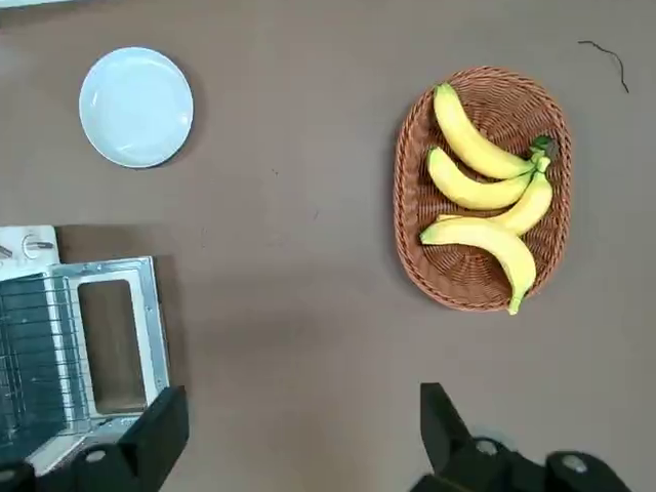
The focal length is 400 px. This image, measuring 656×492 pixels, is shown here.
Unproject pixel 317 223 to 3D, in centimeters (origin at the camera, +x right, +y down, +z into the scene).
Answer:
(-1.8, -3.6, 60.5)

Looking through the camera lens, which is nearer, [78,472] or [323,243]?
[78,472]

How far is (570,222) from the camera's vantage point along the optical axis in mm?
581

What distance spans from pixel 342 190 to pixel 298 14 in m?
0.27

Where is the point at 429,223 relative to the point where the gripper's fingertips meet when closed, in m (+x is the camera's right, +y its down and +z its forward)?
(0.152, -0.089, 0.410)

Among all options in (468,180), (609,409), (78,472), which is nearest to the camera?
(78,472)

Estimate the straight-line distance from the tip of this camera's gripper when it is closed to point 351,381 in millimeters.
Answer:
497

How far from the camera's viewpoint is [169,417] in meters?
0.12

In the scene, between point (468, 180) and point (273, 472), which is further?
point (273, 472)

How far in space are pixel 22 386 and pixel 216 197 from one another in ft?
1.46

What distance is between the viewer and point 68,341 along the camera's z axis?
0.64 metres

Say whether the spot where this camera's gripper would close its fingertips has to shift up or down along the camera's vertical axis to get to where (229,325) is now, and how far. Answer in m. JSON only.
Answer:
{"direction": "down", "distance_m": 0.069}

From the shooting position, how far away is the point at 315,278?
2.013 feet

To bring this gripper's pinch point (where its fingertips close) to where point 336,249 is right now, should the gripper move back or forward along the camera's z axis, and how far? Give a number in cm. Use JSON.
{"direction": "forward", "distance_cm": 45.1}

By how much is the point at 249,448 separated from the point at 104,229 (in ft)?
1.40

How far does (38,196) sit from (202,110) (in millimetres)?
301

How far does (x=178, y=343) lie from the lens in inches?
25.13

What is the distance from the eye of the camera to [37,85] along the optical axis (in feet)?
2.00

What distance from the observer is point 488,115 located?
0.55 metres

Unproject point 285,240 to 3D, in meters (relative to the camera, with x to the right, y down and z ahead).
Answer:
(-0.067, -0.011, 0.611)

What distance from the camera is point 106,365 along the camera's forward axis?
67.4 centimetres

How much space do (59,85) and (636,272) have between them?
91.7 cm

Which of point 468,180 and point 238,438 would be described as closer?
point 468,180

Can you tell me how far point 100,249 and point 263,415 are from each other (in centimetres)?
37.6

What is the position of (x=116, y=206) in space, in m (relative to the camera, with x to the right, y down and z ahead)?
(-0.337, -0.065, 0.624)

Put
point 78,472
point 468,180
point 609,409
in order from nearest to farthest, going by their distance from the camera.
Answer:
point 78,472 → point 468,180 → point 609,409

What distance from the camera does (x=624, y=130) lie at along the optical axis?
565 millimetres
